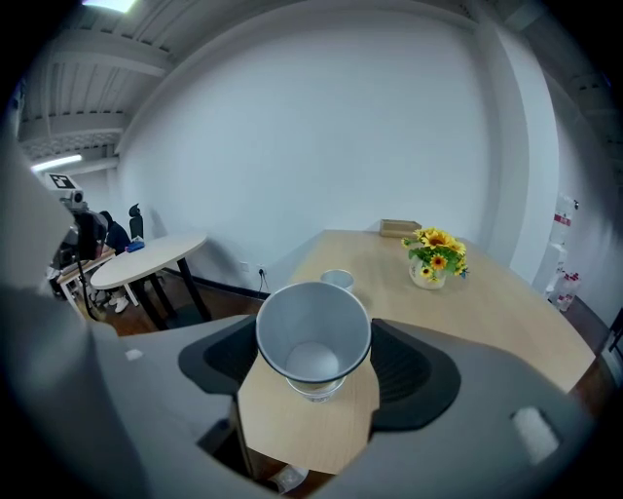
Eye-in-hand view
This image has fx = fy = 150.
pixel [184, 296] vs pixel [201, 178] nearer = pixel [201, 178]
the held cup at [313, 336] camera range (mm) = 107
